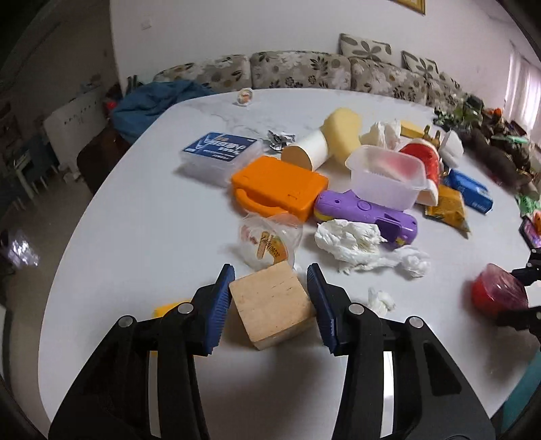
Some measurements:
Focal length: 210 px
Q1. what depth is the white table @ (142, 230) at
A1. 19cm

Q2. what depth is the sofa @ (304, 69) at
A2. 118cm

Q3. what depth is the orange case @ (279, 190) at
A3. 19cm

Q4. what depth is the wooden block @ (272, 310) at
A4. 10cm

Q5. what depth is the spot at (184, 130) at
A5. 35cm

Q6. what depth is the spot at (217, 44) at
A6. 108cm

